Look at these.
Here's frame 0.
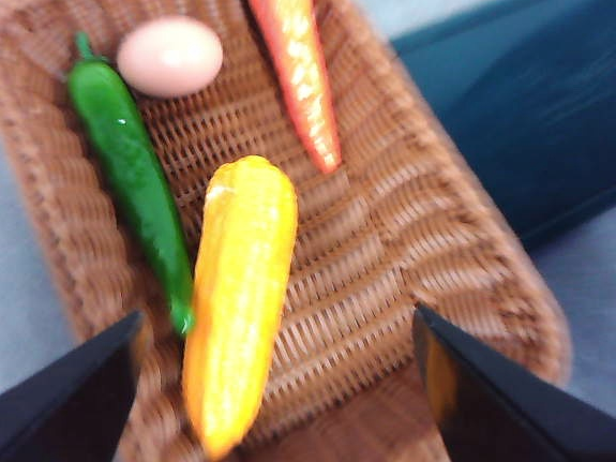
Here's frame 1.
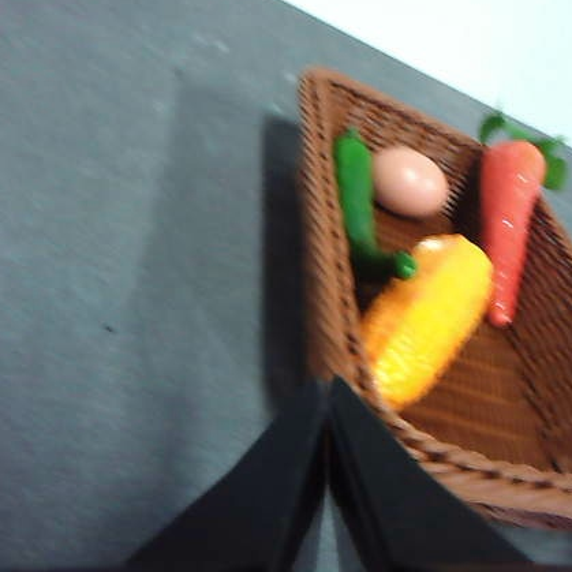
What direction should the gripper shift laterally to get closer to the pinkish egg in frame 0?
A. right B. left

B

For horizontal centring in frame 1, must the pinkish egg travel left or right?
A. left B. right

A

